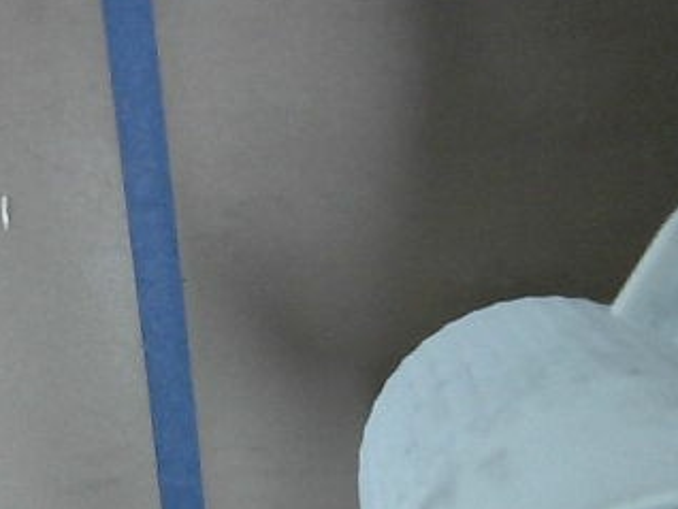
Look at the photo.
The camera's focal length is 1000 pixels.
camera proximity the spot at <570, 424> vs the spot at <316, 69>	The spot at <570, 424>
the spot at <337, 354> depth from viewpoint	22.6 cm
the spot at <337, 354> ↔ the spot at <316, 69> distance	6.3 cm
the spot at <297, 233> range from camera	21.9 cm
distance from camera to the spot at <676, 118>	21.5 cm
